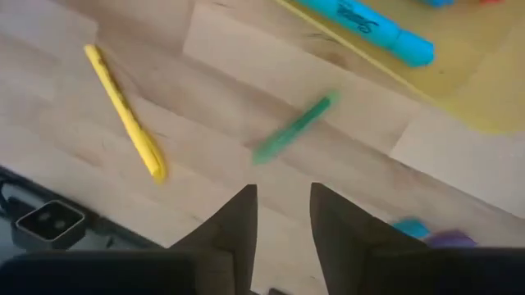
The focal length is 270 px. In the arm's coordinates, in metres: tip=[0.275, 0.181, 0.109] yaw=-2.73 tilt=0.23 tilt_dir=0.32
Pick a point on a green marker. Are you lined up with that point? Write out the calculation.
Green marker: at (294, 129)
Where the gripper would land: (306, 124)
Gap right in the image ≈ -0.011 m
Gap up in the image ≈ -0.004 m
Image right, in the arm's axes = (cos(yaw), sin(yaw)) = (cos(-2.73), sin(-2.73)) = (-0.916, -0.400)
Image up, in the arm's axes = (-sin(yaw), cos(yaw)) = (0.400, -0.916)
Move = gap right · image right + gap up · image up = -0.011 · (-0.916, -0.400) + (-0.004) · (0.400, -0.916) = (0.008, 0.008) m
New position = tip + move = (0.275, 0.181) + (0.008, 0.008) = (0.283, 0.189) m
Distance to move = √(0.008² + 0.008²) = 0.011 m
Lined up (within 0.02 m)? 0.011 < 0.02, so yes
